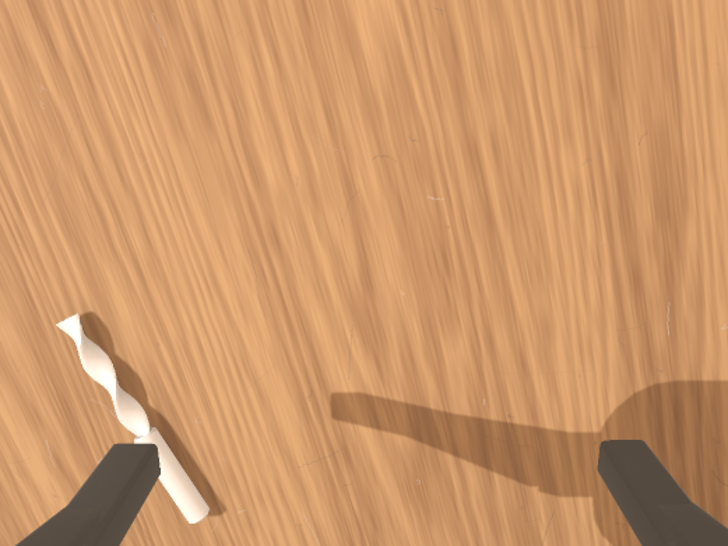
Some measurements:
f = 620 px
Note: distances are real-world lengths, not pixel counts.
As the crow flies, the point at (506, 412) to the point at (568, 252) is 1.7 inches.
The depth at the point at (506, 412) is 6.1 inches.
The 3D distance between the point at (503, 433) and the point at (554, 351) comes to 1.0 inches.
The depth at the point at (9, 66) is 5.4 inches.
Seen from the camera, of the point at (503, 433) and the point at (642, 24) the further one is the point at (503, 433).
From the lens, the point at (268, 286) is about 5.8 inches away.
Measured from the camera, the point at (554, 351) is 5.9 inches away.
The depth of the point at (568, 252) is 5.6 inches.
